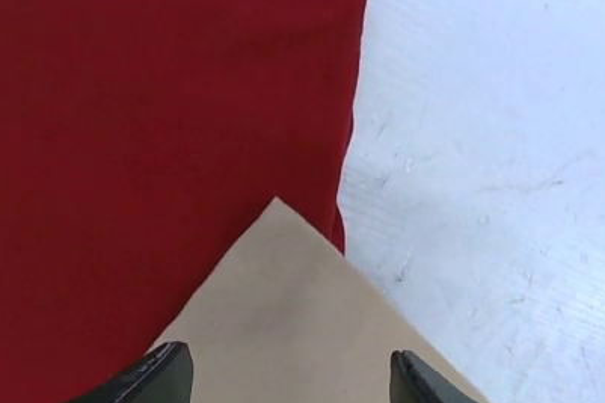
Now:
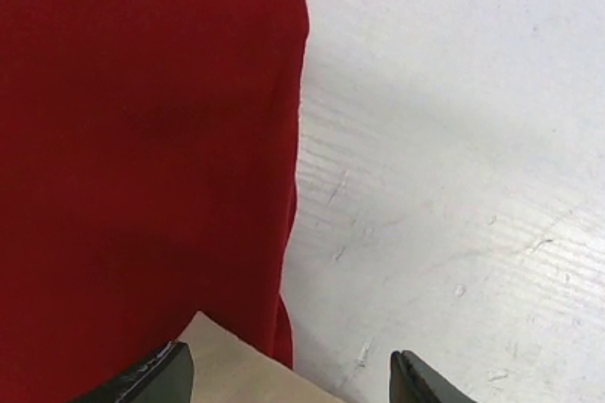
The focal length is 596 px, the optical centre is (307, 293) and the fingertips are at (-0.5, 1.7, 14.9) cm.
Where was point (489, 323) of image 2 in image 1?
[508, 251]
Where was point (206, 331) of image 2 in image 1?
[280, 213]
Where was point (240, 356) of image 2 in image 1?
[307, 238]
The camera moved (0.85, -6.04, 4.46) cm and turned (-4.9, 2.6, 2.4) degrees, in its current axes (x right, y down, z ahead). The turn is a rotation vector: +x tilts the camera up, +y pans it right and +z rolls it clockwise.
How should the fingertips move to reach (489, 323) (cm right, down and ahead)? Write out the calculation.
Same point in image 1: (508, 251)
Lens distortion: small
With the camera's turn undone = (508, 251) rotated by (4.9, -2.6, -2.4) degrees = (477, 192)
Parallax in y = 192 - 323 = -131 px
Pixels from centre = 192 - 293 = -101 px
Depth = (focal length · move down - pixels from centre · move ahead) / parallax = (596 · (-6.04) - (-101) · 4.46) / (-131) = (-3599.84 - (-450.46)) / (-131) = -3149.38 / (-131) = 24.0 cm
Right of the camera = (x - centre x) · depth / focal length = (489 - 307) · 24.0 / 596 = 7.3 cm
Down from the camera = (y - centre y) · depth / focal length = (323 - 293) · 24.0 / 596 = 1.2 cm
Offset = (right, down, depth) - fingertips = (7.3, 1.2, 24.0) - (-0.5, 1.7, 14.9) = (7.8, -0.5, 9.1) cm
Between the fingers? no
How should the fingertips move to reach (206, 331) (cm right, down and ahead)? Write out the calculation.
Same point in image 1: (280, 213)
Lens distortion: small
With the camera's turn undone = (280, 213) rotated by (4.9, -2.6, -2.4) degrees = (248, 162)
Parallax in y = 162 - 331 = -169 px
Pixels from centre = 162 - 293 = -131 px
Depth = (focal length · move down - pixels from centre · move ahead) / parallax = (596 · (-6.04) - (-131) · 4.46) / (-169) = (-3599.84 - (-584.26)) / (-169) = -3015.58 / (-169) = 17.8 cm
Right of the camera = (x - centre x) · depth / focal length = (206 - 307) · 17.8 / 596 = -3.0 cm
Down from the camera = (y - centre y) · depth / focal length = (331 - 293) · 17.8 / 596 = 1.1 cm
Offset = (right, down, depth) - fingertips = (-3.0, 1.1, 17.8) - (-0.5, 1.7, 14.9) = (-2.5, -0.6, 2.9) cm
Between the fingers? no
